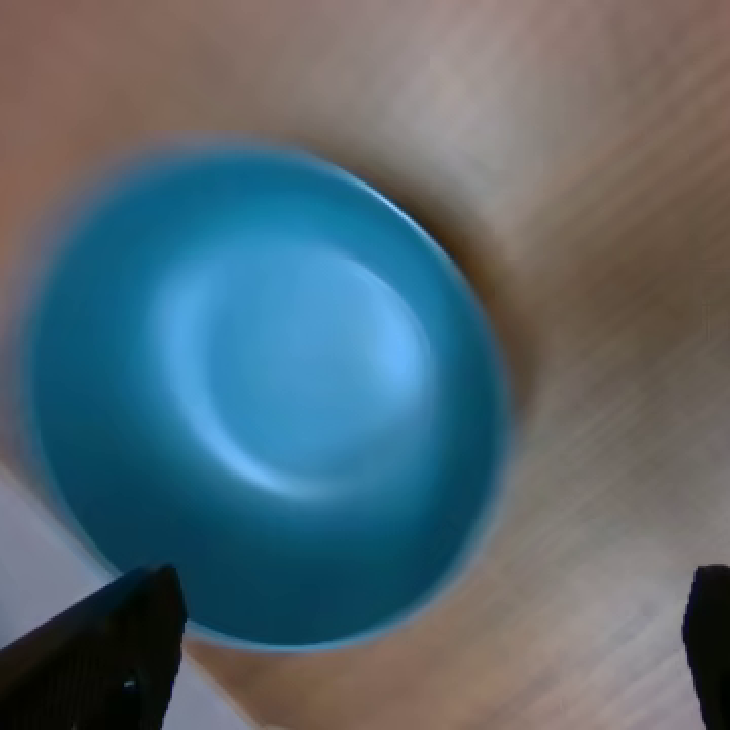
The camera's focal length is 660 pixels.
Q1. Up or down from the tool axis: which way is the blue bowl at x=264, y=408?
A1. down

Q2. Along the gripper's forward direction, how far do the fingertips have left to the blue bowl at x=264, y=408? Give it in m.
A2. approximately 0.176 metres

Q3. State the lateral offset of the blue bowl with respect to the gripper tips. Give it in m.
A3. left: 0.069 metres

